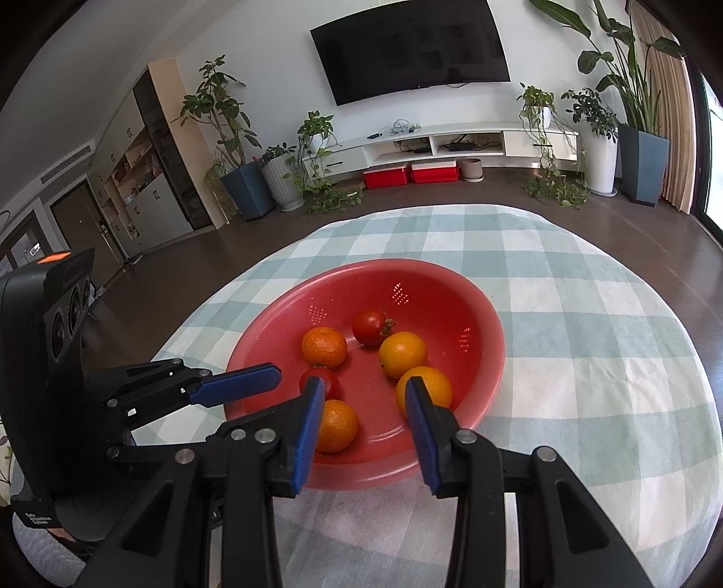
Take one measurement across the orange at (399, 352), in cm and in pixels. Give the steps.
Physical size ≈ 3.6 cm
Endpoints: (380, 364), (423, 340)
Apparent size = √((423 - 380)² + (364 - 340)²) = 49 px
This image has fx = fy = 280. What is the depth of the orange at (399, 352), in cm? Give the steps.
Depth = focal length · physical size / apparent size = 280 · 3.6 / 49 = 20.6 cm
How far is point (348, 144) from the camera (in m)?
1.822
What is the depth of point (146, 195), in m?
2.696
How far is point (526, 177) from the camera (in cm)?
161.3
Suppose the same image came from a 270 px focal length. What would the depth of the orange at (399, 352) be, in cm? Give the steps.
Depth = focal length · physical size / apparent size = 270 · 3.6 / 49 = 19.8 cm
